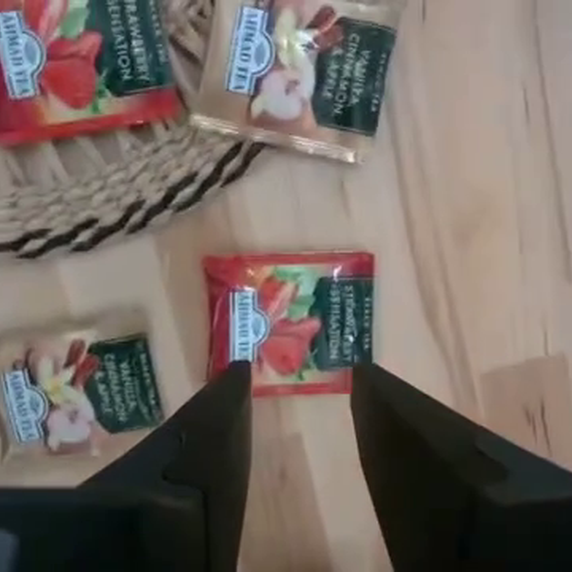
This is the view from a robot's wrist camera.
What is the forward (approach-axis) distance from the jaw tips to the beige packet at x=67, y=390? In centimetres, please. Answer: Around 9.6cm forward.
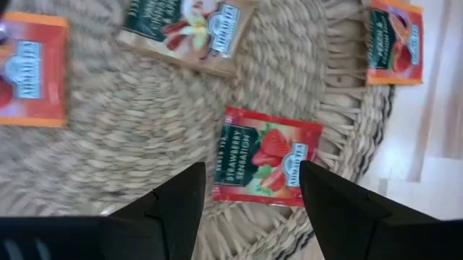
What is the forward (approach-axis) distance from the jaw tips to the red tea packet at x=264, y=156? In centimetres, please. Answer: Around 5.4cm forward.
